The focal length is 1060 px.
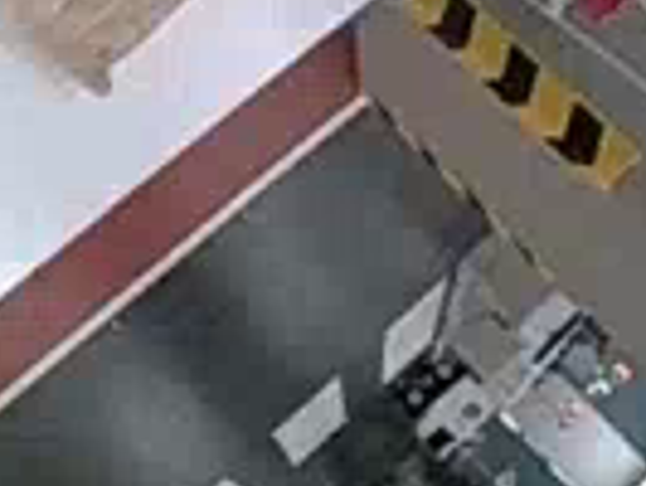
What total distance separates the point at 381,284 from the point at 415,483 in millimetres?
8386

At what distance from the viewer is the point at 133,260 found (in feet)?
9.553

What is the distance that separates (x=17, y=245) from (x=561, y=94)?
6.153 ft

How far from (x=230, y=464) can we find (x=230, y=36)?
6.031 metres

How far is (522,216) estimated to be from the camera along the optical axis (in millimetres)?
2804

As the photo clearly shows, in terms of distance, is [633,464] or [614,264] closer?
[614,264]

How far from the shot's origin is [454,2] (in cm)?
234.1

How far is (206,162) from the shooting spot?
9.088 ft

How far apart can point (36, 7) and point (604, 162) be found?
1.974m

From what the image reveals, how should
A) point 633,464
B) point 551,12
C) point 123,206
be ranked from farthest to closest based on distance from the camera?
point 633,464 → point 123,206 → point 551,12

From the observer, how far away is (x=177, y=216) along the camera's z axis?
289.8 centimetres

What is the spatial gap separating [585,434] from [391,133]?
9.591 metres

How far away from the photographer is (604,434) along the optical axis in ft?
41.083

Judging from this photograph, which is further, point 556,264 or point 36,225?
point 556,264

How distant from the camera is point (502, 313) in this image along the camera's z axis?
290.27 inches

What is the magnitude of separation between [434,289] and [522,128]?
180.38 inches

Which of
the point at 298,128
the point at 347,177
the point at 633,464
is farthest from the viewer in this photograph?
the point at 633,464

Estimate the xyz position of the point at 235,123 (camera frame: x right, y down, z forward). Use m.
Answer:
(-0.228, -0.312, 2.724)

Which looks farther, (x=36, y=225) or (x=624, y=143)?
(x=624, y=143)

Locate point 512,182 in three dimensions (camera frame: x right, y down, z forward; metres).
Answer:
(0.481, -0.159, 2.698)

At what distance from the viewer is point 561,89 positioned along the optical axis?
225.8 centimetres

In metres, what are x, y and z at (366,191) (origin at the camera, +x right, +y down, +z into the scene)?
(0.168, -0.206, 4.137)

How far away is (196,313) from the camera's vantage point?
12.147 feet
